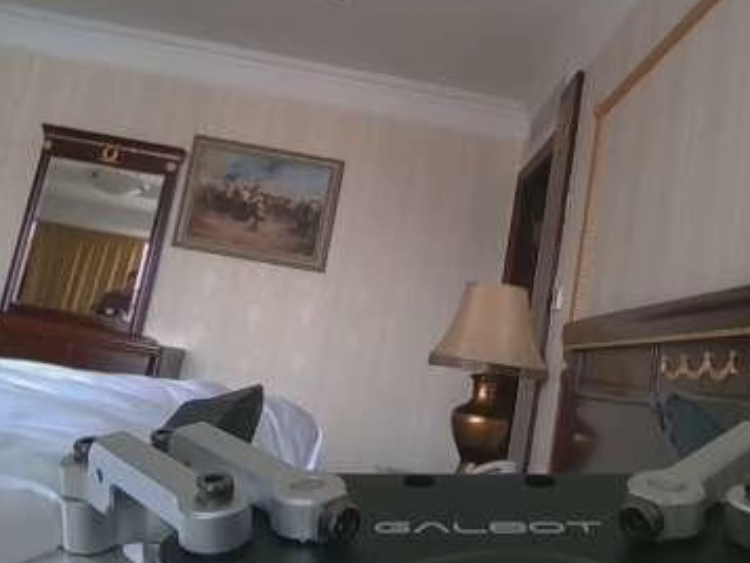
Judging by the image, how wide do you think the framed painting is (m)?
=> About 0.75m across.
depth from camera for the framed painting
In m, please.
=> I'd estimate 4.18m.
